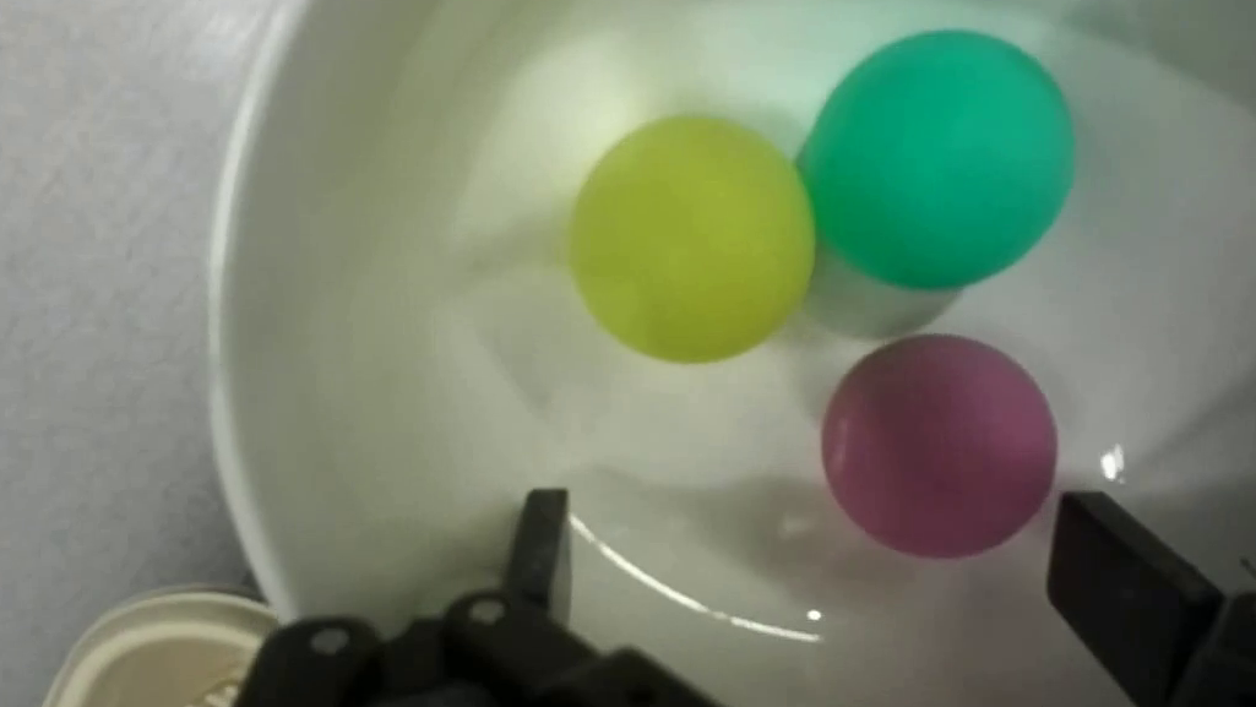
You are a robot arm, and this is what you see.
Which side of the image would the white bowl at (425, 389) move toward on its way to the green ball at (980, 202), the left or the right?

right

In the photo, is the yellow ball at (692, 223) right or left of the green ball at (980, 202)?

left

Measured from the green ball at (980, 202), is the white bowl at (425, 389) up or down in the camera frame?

down

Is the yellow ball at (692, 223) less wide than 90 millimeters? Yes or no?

Yes.

